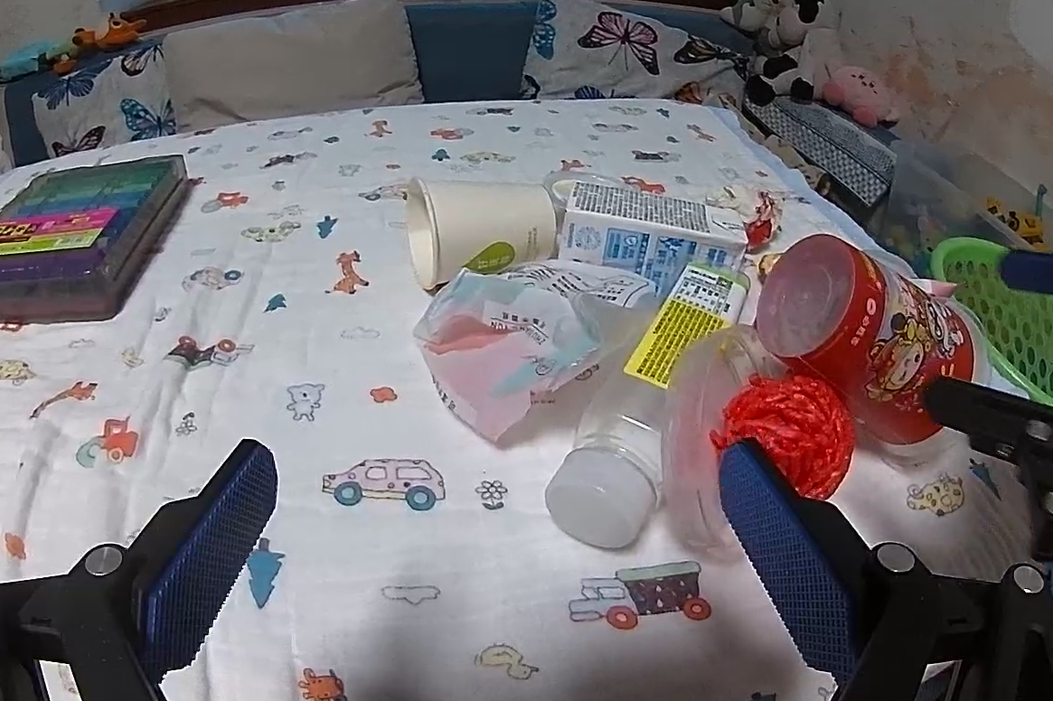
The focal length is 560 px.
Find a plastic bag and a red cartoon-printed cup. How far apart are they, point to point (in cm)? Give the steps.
Plastic bag: at (502, 341), depth ≈ 26.4 cm
Red cartoon-printed cup: at (833, 312), depth ≈ 18.5 cm
Difference in the image plane ≈ 12.7 cm
Depth difference = 26.4 - 18.5 = 7.9 cm
Distance = sqrt(difference in the image plane^2 + depth difference^2) = sqrt(12.7^2 + 7.9^2) = 15.0 cm
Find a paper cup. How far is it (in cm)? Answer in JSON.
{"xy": [461, 226], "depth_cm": 32.8}
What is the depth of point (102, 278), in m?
0.326
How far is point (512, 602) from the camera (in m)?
0.194
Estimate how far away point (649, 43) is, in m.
1.272
